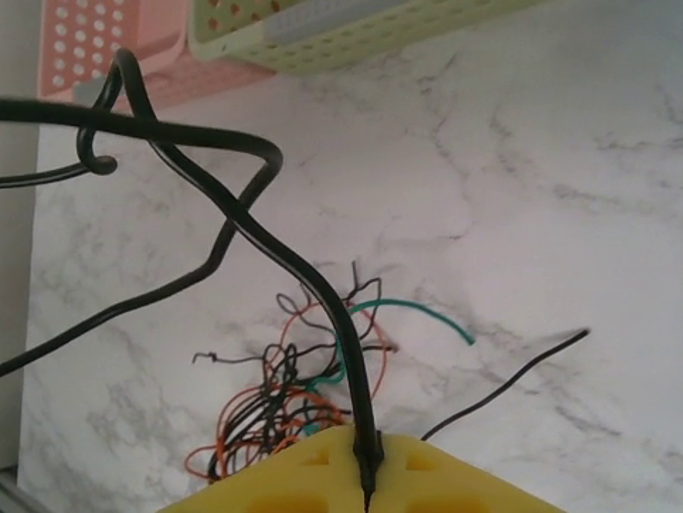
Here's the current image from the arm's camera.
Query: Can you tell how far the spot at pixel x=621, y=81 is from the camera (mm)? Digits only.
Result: 247
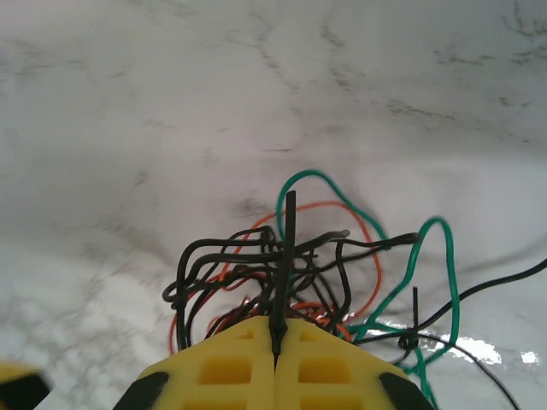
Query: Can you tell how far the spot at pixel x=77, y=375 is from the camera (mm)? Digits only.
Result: 297
